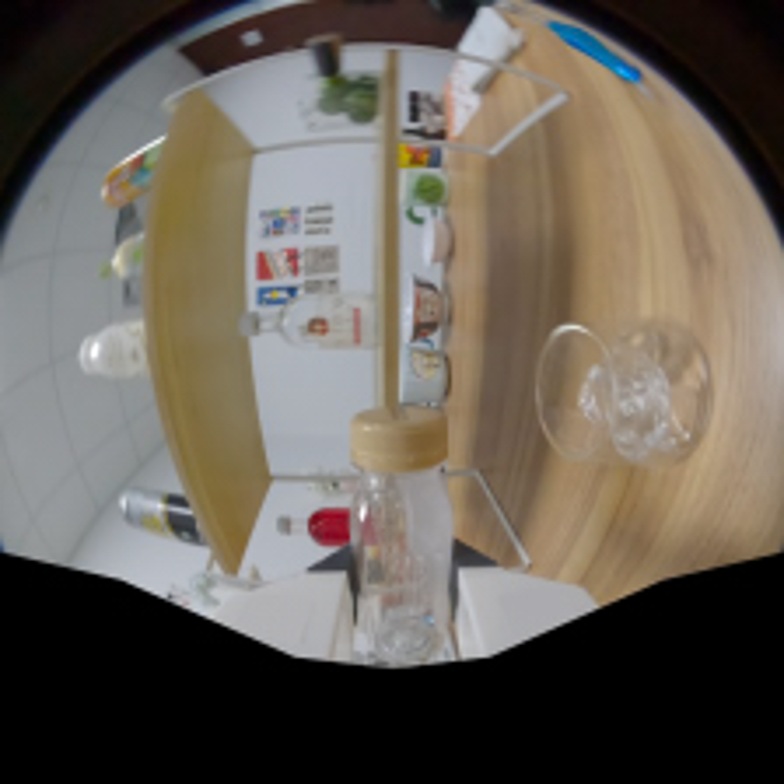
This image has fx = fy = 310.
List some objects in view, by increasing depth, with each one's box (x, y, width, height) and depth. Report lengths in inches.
1. black bottle: [119, 486, 91, 60]; 9.3 in
2. red bottle: [276, 508, 74, 38]; 9.9 in
3. colorful snack package: [399, 144, 42, 24]; 19.2 in
4. ceramic mug: [424, 210, 28, 56]; 20.6 in
5. ceramic mug: [402, 273, 46, 70]; 21.9 in
6. ceramic mug: [399, 343, 49, 63]; 23.8 in

